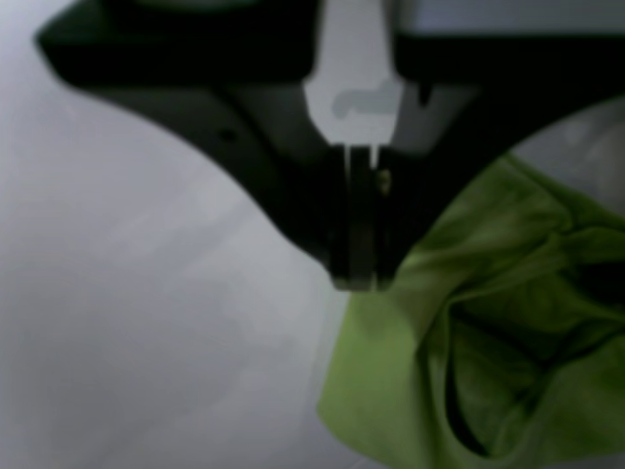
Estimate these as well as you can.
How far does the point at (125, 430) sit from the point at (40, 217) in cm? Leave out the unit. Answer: 13.2
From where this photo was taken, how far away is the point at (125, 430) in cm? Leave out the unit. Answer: 22.5
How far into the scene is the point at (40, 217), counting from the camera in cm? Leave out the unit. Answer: 20.3
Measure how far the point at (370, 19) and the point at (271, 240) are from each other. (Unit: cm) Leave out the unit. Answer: 14.2
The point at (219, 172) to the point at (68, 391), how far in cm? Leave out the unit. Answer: 15.2
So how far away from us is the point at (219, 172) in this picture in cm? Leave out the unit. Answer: 20.8
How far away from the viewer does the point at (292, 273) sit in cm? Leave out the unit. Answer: 22.2
